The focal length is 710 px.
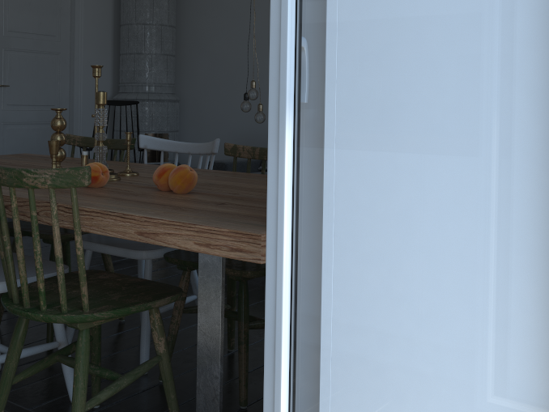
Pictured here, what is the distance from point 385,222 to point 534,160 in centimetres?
372

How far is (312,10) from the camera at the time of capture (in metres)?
16.1

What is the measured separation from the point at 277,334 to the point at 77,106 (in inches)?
256

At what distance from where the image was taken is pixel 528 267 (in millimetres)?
16554

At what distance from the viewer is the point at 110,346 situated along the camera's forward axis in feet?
9.68

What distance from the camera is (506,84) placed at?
54.5 feet

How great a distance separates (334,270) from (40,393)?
46.0ft

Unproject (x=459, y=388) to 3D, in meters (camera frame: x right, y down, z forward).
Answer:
(3.98, 3.88, 16.17)

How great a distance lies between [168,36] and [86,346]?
604 cm

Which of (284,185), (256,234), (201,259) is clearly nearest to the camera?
(284,185)

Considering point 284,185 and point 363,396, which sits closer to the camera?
point 284,185

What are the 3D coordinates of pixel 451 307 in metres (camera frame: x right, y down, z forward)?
(3.95, 2.22, 16.51)

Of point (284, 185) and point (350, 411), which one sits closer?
point (284, 185)

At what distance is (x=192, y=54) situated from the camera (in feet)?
25.4

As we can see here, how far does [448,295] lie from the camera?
54.3 ft

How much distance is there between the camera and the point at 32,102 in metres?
7.01

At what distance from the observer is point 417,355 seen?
16283 mm

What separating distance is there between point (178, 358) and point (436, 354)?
563 inches

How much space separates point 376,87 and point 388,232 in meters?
3.38

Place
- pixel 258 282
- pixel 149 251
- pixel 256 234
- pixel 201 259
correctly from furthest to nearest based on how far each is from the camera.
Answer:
pixel 258 282
pixel 149 251
pixel 201 259
pixel 256 234

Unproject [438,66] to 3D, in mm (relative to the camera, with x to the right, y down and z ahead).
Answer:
(3858, -3268, 16606)

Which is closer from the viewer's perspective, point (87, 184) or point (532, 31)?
point (87, 184)

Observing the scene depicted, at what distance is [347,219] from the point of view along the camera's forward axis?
16.5 meters
